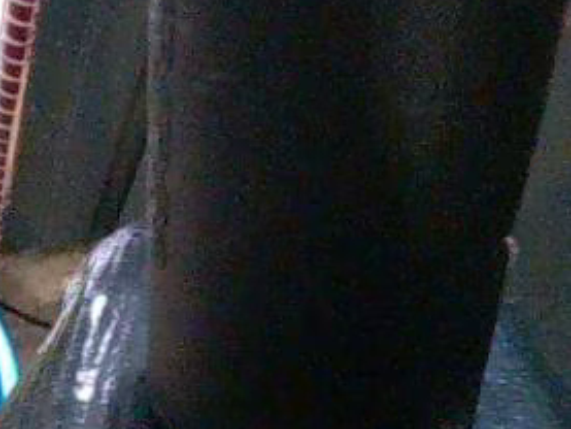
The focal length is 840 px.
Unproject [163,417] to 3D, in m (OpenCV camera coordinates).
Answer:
(-0.009, 0.015, 0.060)

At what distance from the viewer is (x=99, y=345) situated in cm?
6.5

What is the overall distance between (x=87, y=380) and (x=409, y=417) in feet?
0.077

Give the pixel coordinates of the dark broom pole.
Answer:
(365, 60)

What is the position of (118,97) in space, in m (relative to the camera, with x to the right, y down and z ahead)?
(-0.129, -0.090, 0.633)

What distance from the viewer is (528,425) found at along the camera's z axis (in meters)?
0.064

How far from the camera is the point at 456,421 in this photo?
0.207ft

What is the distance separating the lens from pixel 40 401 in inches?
2.48

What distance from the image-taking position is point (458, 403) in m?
0.062

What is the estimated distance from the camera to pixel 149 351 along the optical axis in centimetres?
6.2

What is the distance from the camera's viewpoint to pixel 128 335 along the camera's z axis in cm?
6.6

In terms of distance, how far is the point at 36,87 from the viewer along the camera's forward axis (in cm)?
60.6
